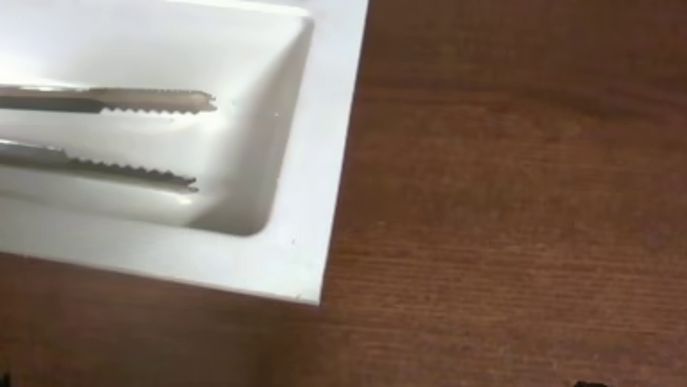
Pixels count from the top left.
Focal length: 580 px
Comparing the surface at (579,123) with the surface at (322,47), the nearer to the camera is the surface at (322,47).
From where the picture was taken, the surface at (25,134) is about 22.1 centimeters away.
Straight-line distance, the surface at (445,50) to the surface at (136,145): 14.4 centimeters.
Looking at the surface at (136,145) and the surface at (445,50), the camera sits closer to the surface at (136,145).
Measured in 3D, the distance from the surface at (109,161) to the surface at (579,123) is 19.4 centimeters.
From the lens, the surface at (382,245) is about 21.5 centimeters away.
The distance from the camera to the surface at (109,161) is 21.8 centimeters.
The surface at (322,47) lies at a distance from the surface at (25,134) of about 12.5 centimeters.
